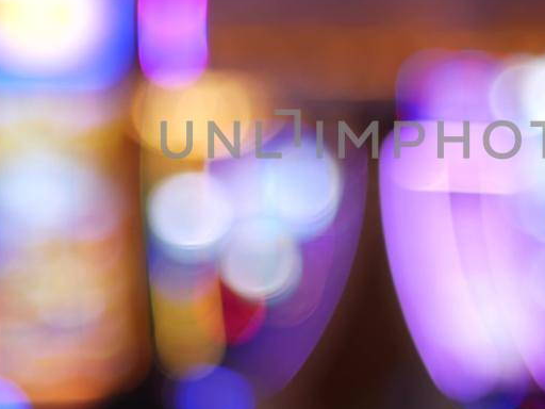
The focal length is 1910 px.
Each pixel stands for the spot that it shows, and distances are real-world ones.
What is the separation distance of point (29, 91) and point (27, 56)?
94 mm

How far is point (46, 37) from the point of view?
4617mm

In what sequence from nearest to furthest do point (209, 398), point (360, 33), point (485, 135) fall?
point (485, 135)
point (209, 398)
point (360, 33)

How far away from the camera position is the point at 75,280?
493 centimetres

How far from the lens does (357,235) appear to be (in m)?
7.07

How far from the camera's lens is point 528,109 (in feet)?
25.0

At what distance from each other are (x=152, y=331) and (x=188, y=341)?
2034mm

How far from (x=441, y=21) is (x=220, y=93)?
3702mm

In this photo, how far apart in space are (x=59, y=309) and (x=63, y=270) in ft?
0.37

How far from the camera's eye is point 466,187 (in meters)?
7.02

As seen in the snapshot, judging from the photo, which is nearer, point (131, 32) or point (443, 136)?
point (131, 32)

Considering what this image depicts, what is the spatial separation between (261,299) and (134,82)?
10.3ft

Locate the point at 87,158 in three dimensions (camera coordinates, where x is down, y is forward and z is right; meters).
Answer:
(-0.12, 4.80, -0.46)

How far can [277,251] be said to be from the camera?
25.9ft

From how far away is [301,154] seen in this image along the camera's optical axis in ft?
26.2

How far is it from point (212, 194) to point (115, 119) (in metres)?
3.96

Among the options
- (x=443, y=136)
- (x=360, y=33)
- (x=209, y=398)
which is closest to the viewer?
(x=443, y=136)

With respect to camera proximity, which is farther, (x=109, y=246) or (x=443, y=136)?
(x=443, y=136)

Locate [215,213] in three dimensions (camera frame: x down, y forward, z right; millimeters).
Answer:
(40, 8638, -255)

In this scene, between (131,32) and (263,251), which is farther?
(263,251)

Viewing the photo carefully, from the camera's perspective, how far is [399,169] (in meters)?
6.89

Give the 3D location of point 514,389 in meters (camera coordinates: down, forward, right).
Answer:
(0.73, 7.50, 0.95)

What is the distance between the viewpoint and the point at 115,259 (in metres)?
4.95
